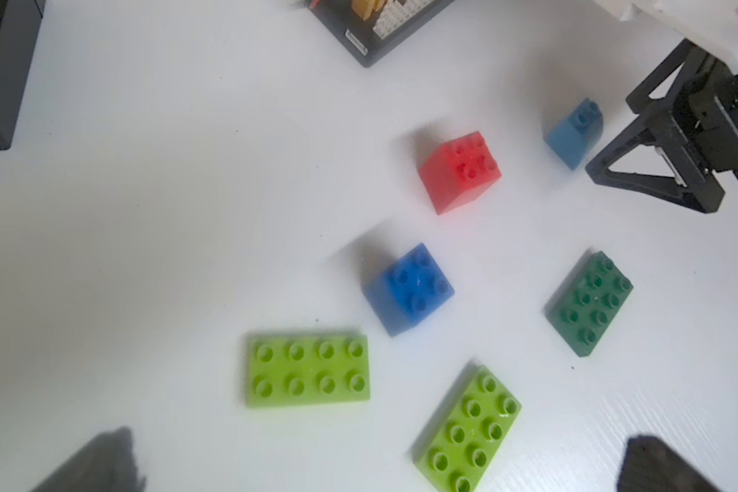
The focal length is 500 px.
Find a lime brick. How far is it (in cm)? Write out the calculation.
Location: (308, 368)
Endpoints: (245, 372), (369, 367)
Span in the image = √((369 - 245)² + (372 - 367)²) = 124 px
Physical span ≈ 6.4 cm
Distance from the camera = focal length × physical span / span in the image = 500 × 6.4 / 124 = 25.8 cm
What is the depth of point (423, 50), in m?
0.377
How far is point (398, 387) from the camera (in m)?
0.280
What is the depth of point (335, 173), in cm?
31.8
